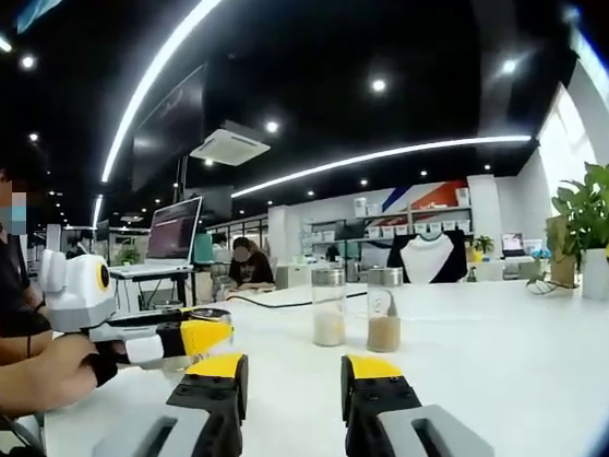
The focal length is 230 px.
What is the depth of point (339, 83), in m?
2.25
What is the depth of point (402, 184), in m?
4.89
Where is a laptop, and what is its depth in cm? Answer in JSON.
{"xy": [174, 222], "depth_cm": 80.6}
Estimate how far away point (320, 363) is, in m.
0.28
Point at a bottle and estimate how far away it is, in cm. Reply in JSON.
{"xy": [385, 280], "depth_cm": 30.1}
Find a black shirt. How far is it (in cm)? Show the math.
Location: (251, 271)
Endpoints: (250, 256), (251, 282)
Apparent size = √((251 − 250)² + (282 − 256)²) = 26 px
True size ≈ 27.2 cm
Depth = focal length × true size / apparent size = 230 × 27.2 / 26 = 240.6 cm
